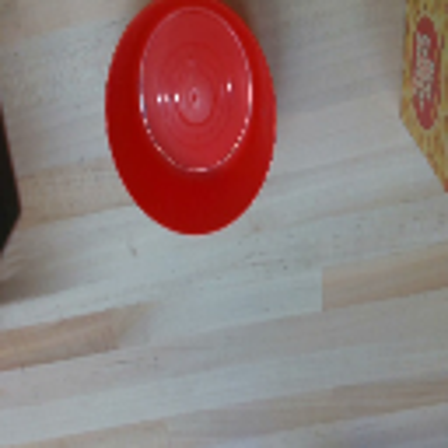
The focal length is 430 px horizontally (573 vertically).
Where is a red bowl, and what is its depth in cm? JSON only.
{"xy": [190, 96], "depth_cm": 35.4}
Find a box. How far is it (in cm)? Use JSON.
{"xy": [425, 82], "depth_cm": 30.5}
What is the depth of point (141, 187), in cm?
35.0
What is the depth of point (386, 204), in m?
0.389
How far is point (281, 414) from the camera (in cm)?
47.9
